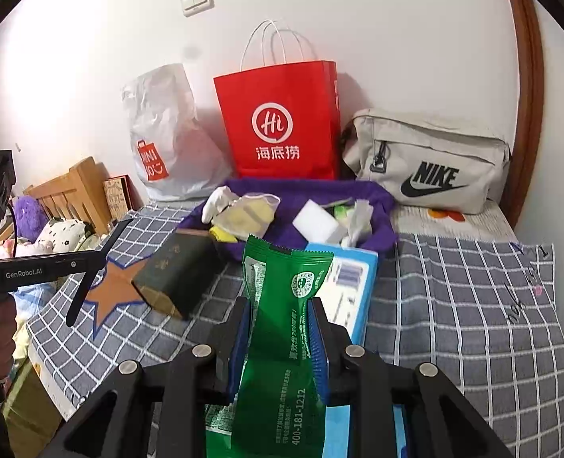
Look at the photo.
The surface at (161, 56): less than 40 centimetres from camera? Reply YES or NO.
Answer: NO
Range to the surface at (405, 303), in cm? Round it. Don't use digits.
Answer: twenty-seven centimetres
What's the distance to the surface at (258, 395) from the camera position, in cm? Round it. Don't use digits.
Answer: eight centimetres
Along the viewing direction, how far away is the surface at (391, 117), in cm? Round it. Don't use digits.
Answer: thirty-nine centimetres
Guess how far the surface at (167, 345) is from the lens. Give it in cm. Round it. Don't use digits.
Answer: twenty-six centimetres
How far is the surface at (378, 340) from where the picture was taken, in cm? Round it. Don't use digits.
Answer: twenty-four centimetres
